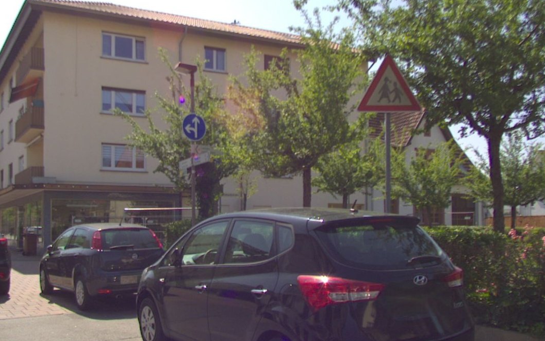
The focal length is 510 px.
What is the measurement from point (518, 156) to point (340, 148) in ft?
52.2

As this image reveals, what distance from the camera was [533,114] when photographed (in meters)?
6.89

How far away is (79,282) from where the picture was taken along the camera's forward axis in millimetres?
8725

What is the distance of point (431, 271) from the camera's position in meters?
3.99

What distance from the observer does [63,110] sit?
81.0 feet

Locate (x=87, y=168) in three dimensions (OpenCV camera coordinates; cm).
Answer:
(-928, -10, 2495)

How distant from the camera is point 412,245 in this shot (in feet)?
15.8

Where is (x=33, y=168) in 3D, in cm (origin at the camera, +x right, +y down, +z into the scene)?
(-1358, -15, 2786)

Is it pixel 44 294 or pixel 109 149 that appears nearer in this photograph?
pixel 44 294

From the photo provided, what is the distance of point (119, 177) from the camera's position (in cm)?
2572

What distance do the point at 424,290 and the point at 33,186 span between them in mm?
22579

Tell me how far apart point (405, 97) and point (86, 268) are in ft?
18.8

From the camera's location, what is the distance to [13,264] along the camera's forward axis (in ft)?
31.2

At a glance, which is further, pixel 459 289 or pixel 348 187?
pixel 348 187

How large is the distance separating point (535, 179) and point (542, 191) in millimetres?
985

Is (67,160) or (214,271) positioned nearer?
(214,271)

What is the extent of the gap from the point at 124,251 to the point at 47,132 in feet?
59.5

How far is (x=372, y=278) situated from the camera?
12.1ft

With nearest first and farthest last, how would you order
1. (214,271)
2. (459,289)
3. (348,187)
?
(459,289) < (214,271) < (348,187)

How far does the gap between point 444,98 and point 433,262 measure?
12.1ft

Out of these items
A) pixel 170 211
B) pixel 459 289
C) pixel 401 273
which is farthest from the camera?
pixel 170 211

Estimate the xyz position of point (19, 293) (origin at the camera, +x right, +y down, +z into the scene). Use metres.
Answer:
(-5.89, 2.76, 11.19)

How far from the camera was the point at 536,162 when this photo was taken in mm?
22475
